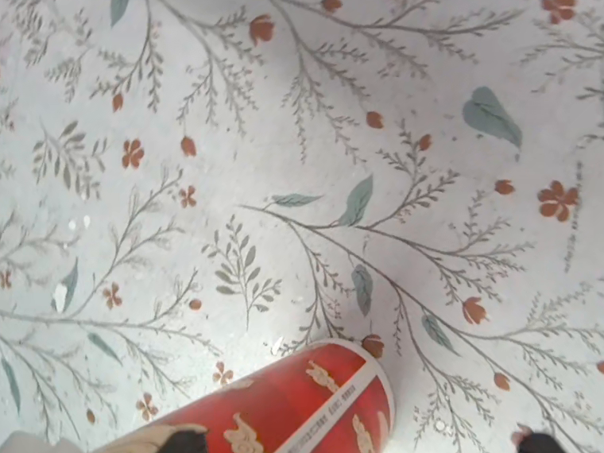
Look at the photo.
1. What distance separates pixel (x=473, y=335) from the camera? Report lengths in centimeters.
25.0 cm
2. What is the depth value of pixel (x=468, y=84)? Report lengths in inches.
9.5 in
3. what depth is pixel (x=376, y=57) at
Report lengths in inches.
10.2 in
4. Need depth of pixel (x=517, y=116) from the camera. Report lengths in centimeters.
23.3 cm
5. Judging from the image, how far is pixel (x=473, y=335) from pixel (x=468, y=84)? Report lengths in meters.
0.111 m
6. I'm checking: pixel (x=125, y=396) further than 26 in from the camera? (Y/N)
N
